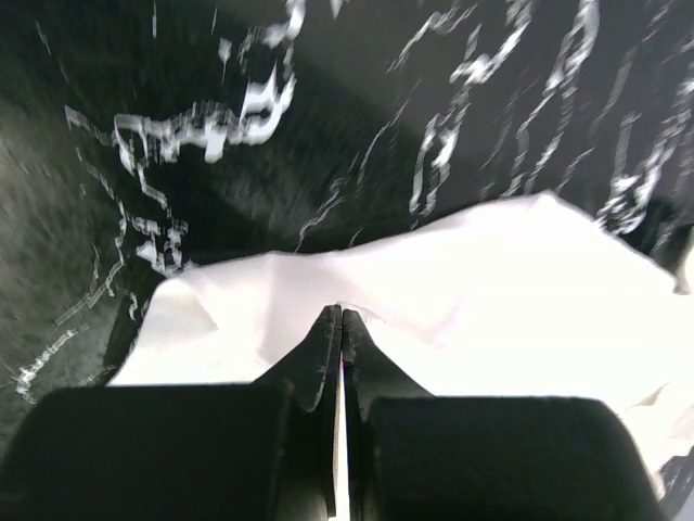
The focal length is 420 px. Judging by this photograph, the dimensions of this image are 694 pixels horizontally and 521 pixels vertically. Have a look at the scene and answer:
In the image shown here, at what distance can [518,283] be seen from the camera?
0.26 meters

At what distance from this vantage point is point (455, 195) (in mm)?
216

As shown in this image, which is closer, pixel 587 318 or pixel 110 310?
pixel 110 310

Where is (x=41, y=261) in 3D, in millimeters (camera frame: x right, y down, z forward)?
(-100, -1, 137)

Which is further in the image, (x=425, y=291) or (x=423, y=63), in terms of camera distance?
(x=425, y=291)

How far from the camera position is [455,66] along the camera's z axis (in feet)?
0.63

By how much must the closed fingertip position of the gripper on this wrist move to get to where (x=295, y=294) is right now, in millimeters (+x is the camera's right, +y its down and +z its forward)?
(-21, -6, 35)

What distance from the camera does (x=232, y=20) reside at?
14.1 centimetres

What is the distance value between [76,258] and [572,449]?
155 millimetres

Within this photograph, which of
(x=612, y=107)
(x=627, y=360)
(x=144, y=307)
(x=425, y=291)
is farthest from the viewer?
(x=627, y=360)

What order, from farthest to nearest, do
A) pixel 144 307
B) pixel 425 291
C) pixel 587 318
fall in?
pixel 587 318 > pixel 425 291 > pixel 144 307

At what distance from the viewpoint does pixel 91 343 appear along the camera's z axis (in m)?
0.15

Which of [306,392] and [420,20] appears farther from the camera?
[420,20]

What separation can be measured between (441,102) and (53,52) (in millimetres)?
148

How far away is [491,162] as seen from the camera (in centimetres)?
22.1

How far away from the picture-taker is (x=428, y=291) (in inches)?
8.89

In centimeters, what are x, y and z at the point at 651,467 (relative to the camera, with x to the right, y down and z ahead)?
(36.7, 24.6, 50.8)

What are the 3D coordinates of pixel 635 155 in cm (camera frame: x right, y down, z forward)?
(19.6, -7.4, 28.6)

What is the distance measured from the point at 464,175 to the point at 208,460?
0.20 m

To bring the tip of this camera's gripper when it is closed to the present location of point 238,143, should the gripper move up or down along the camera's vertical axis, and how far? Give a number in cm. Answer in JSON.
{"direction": "up", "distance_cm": 6.4}

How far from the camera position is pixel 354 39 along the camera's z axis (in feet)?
0.54

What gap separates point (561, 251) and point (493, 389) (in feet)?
0.34

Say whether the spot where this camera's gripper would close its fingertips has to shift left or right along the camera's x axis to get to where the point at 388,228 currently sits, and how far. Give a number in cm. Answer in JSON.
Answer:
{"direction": "right", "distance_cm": 2.1}

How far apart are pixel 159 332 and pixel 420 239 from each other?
12.5 centimetres

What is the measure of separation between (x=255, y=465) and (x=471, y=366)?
25.2 cm

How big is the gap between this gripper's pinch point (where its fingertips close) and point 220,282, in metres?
0.05

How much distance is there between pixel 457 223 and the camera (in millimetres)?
221
